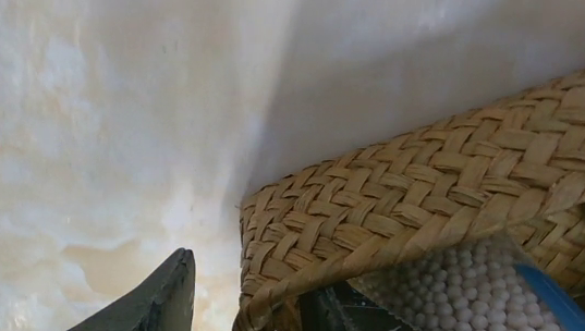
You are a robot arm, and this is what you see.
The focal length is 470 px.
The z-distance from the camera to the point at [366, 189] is 13.9 centimeters.
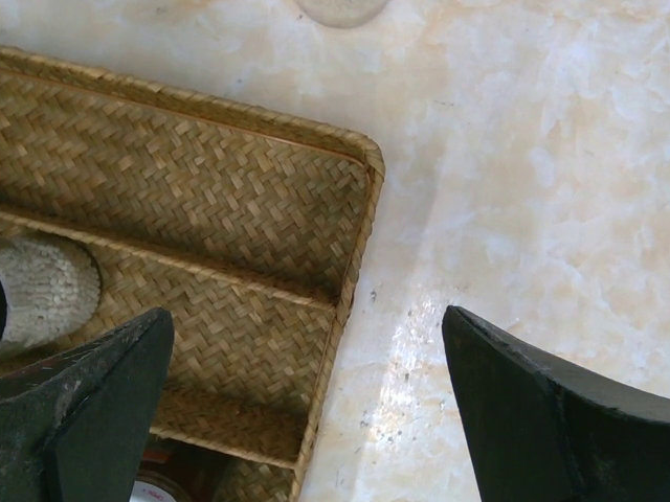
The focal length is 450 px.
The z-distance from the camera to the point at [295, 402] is 28.9 centimeters.
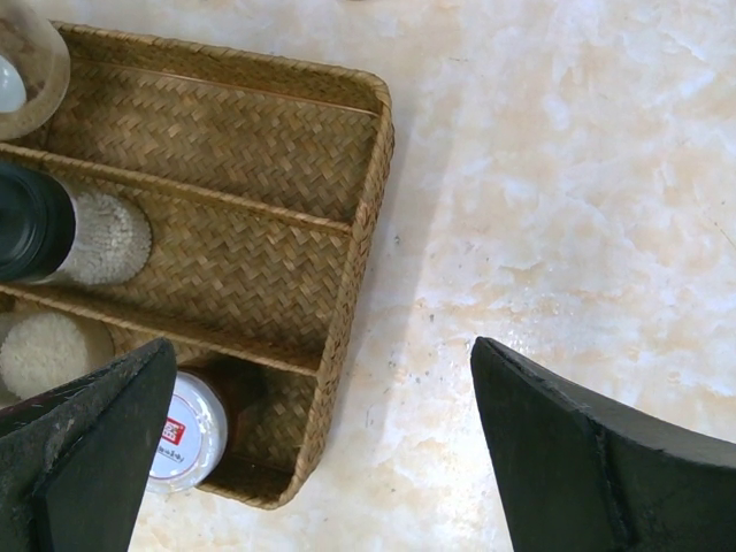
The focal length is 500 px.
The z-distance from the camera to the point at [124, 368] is 11.1 centimeters.
